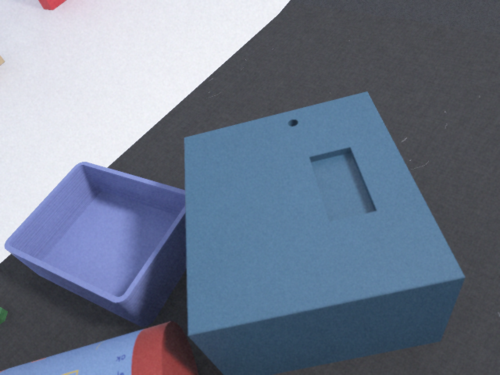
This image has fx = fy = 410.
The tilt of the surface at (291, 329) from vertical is 0 deg.
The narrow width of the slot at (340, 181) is 2.4 cm.
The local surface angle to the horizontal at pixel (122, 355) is 18 deg.
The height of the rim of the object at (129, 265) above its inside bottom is 3.5 cm.
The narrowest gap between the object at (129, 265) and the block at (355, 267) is 0.6 cm.
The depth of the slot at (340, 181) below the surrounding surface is 0.5 cm.
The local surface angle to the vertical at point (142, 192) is 0 deg.
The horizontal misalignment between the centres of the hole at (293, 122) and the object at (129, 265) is 14.9 cm.
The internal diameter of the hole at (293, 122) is 0.6 cm.
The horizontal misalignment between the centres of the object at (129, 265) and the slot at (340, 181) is 17.1 cm.
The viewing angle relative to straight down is 42 deg.
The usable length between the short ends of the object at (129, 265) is 11.3 cm.
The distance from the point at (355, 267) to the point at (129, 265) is 18.4 cm.
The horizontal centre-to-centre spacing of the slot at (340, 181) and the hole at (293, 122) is 5.7 cm.
